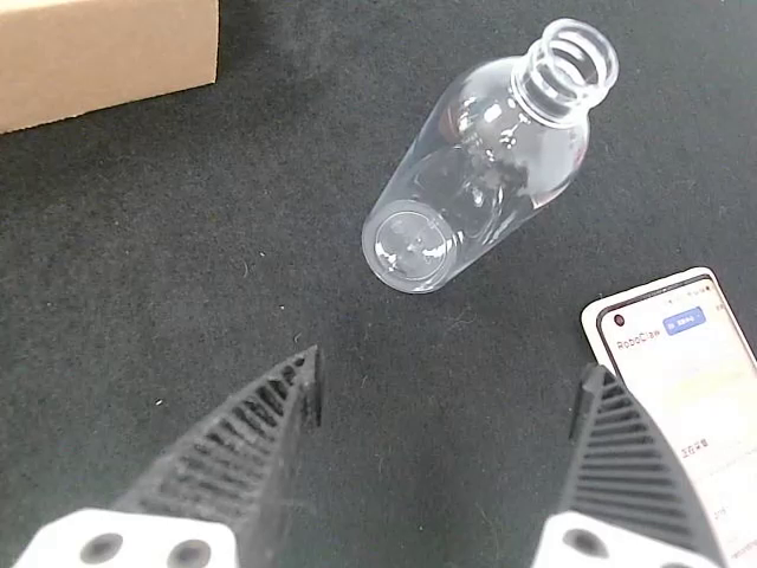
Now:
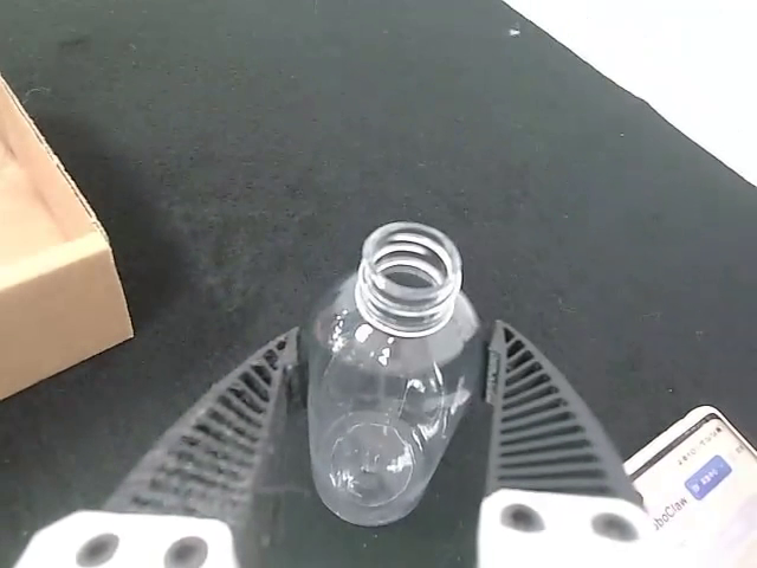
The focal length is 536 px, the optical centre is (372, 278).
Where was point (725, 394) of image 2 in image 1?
[725, 264]
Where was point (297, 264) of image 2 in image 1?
[371, 51]
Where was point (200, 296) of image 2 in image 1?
[277, 60]
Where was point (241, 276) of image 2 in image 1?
[317, 50]
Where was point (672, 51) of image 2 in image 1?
out of view
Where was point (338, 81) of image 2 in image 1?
out of view
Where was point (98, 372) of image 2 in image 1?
[182, 107]
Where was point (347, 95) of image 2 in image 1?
out of view
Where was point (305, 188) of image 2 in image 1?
out of view
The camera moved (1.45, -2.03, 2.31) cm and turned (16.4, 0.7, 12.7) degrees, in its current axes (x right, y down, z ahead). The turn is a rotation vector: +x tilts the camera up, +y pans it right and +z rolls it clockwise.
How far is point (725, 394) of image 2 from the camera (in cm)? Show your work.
Same point in image 1: (725, 264)
Lens distortion: small
Without the rotation = (725, 264) rotated by (-16.4, -0.7, -12.7) degrees = (725, 340)
Shift in y = 340 - 394 = -54 px
Pixels from centre = 340 - 278 = 62 px
Depth = (focal length * move down - pixels from centre * move ahead) / shift = (536 * (-2.03) - 62 * 2.31) / (-54) = (-1088.08 - 143.22) / (-54) = -1231.3 / (-54) = 22.8 cm
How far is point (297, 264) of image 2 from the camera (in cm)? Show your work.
Same point in image 1: (371, 51)
Lens distortion: small
Without the rotation = (371, 51) rotated by (-16.4, -0.7, -12.7) degrees = (335, 221)
Shift in y = 221 - 264 = -43 px
Pixels from centre = 221 - 278 = -57 px
Depth = (focal length * move down - pixels from centre * move ahead) / shift = (536 * (-2.03) - (-57) * 2.31) / (-43) = (-1088.08 - (-131.67)) / (-43) = -956.41 / (-43) = 22.2 cm
